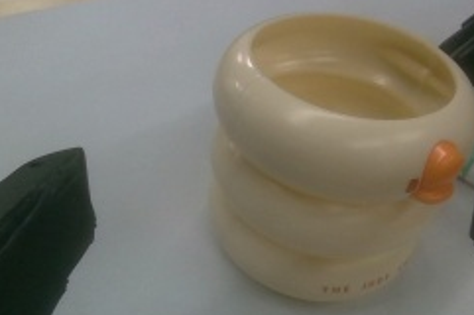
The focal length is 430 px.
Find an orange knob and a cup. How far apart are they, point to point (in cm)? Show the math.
Orange knob: pixel (437, 170), depth ≈ 13.4 cm
Cup: pixel (345, 160), depth ≈ 13.4 cm
Difference in the image plane ≈ 3.0 cm
Depth difference = 13.4 − 13.4 = 0.0 cm
Straight-line distance = √(difference in the image plane² + depth difference²) = √(3.0² + 0.0²) = 3.0 cm
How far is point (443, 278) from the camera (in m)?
0.208
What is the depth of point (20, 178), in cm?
7.6
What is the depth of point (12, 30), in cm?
35.3
